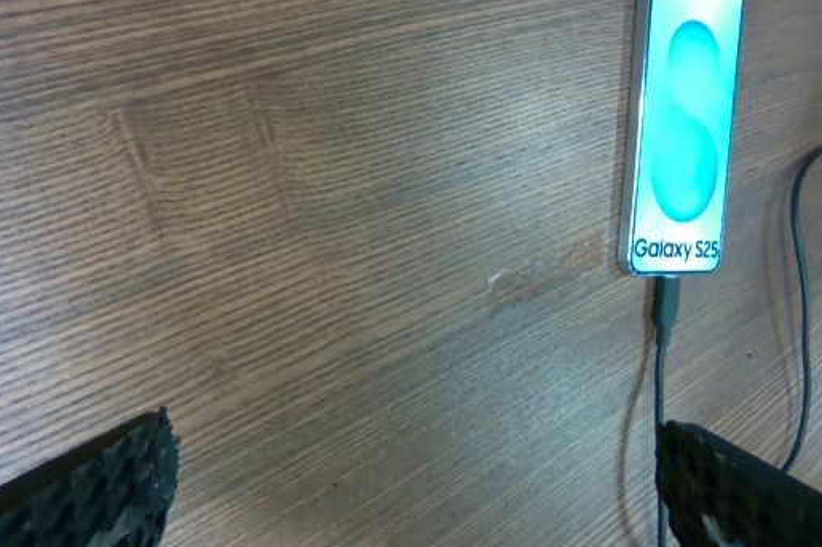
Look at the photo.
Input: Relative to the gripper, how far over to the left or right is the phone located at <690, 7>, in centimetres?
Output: Looks like 12.0 cm to the right.
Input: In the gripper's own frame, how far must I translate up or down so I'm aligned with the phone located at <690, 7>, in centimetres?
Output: Move the gripper 7.4 cm up.
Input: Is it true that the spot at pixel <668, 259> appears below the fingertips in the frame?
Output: No.
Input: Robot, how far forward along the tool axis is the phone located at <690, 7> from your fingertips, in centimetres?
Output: 19.0 cm forward.
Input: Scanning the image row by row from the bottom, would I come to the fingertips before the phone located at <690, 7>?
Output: Yes.
